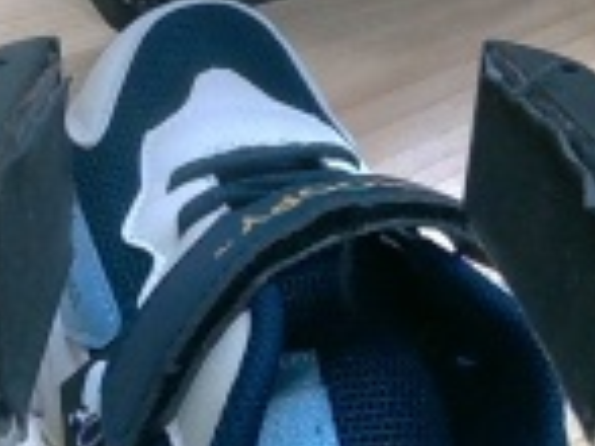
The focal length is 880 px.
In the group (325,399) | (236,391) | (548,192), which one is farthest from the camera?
(325,399)

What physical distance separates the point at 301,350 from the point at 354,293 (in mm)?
15

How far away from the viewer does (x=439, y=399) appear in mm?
173

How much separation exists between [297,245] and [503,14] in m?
0.236

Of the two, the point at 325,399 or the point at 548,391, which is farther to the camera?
the point at 325,399

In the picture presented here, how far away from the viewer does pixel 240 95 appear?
217mm

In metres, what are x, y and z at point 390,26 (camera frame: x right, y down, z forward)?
(0.034, -0.073, 0.324)

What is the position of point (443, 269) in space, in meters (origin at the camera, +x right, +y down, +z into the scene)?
(0.026, 0.008, 0.164)

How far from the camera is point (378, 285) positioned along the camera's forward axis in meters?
0.175

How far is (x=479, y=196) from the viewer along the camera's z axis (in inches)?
4.59

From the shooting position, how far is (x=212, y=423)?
0.452 feet

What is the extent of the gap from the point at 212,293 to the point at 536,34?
0.813 ft

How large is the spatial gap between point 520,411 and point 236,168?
0.076 meters

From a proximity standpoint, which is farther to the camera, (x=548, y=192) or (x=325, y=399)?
(x=325, y=399)

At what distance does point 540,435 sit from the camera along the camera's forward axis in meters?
0.154

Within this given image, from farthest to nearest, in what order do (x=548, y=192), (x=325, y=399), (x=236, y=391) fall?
(x=325, y=399)
(x=236, y=391)
(x=548, y=192)

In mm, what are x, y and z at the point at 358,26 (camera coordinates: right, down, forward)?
(22, -72, 318)

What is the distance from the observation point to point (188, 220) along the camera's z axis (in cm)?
18.0

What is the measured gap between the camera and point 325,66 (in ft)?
0.991

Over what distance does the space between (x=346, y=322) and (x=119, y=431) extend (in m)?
0.051

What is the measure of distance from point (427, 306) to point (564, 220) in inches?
3.11

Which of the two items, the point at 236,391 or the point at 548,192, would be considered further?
the point at 236,391

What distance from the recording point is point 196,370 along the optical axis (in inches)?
5.64
